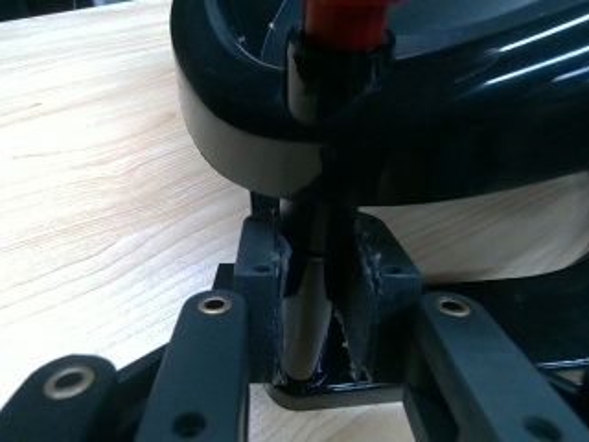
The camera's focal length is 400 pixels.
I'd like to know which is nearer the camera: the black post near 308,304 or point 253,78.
Of the black post near 308,304 and point 253,78, nearest the camera position is point 253,78.
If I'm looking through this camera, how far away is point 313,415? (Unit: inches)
The z-distance from the camera to point 313,415 is 4.9 in.
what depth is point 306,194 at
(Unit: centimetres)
From where the picture was taken, point 306,194 is about 7.1 cm away.
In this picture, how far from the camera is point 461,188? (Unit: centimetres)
Point 461,188 sits 6.3 cm from the camera.
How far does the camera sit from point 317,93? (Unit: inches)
The depth of point 317,93 is 2.4 in.
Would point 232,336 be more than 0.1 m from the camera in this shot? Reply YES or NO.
NO
